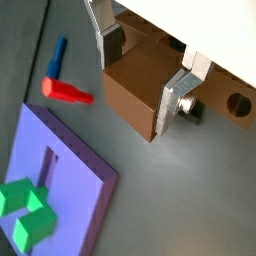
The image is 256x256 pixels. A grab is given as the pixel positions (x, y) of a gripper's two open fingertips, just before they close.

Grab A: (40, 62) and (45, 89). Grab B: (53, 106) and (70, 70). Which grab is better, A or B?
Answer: B

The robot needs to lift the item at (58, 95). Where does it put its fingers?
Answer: [[61, 108], [65, 73]]

